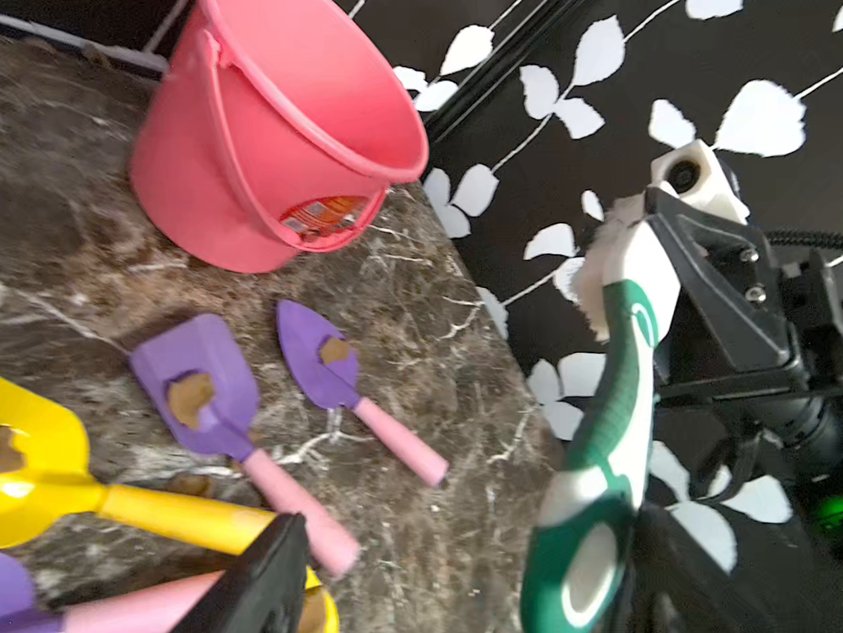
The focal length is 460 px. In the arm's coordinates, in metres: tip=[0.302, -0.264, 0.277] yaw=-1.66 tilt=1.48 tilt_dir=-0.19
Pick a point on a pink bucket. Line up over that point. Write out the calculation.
Pink bucket: at (282, 132)
Going straight down, the gripper lands at: (463, 528)
Offset right in the picture ≈ -0.077 m
Offset up in the picture ≈ 0.240 m
Picture right, in the arm's axes = (cos(yaw), sin(yaw)) = (cos(-1.66), sin(-1.66)) = (-0.089, -0.996)
Picture up, in the arm's axes = (-sin(yaw), cos(yaw)) = (0.996, -0.089)
Move = offset right * picture right + offset up * picture up = -0.077 * (-0.089, -0.996) + 0.240 * (0.996, -0.089) = (0.246, 0.055) m
Target = tip + move = (0.302, -0.264) + (0.246, 0.055) = (0.548, -0.209) m
Length of the move = sqrt(0.246^2 + 0.055^2) = 0.252 m
Lined up before moving (within 0.02 m)? 0.252 >= 0.02, so no
